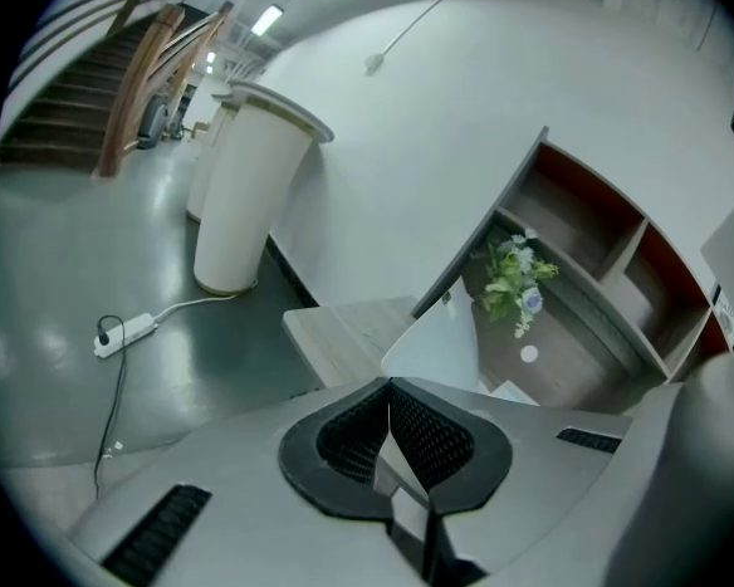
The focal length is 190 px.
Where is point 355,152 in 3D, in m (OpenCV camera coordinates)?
(-0.065, -0.635, 0.737)

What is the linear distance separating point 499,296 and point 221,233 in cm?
89.2

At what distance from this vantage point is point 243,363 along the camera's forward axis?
1.925ft

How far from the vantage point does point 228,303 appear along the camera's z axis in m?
0.724

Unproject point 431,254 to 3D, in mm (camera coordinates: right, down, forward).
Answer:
(206, -125, 575)

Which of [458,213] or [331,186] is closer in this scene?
[458,213]

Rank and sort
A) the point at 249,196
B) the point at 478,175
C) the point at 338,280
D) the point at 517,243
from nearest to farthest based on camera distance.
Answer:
the point at 517,243 → the point at 478,175 → the point at 249,196 → the point at 338,280

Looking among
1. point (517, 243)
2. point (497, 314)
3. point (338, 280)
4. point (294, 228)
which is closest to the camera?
point (517, 243)

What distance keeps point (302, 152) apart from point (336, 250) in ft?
1.357

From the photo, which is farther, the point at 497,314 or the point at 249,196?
the point at 249,196

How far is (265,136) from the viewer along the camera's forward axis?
1.466ft

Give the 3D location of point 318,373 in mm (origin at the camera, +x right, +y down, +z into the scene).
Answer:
(-58, 96, 216)

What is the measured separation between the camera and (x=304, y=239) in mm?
946

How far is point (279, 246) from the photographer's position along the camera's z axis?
108.9 centimetres

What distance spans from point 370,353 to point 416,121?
82.5cm

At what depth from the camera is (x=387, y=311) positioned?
43.4 centimetres

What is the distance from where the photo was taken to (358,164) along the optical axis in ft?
2.380

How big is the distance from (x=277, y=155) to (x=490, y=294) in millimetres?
763

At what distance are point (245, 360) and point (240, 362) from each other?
20 millimetres

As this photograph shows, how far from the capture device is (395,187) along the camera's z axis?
635 mm

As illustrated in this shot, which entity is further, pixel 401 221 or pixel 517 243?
pixel 401 221

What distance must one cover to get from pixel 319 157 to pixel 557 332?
4.077 ft

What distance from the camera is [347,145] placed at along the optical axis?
76.0 cm
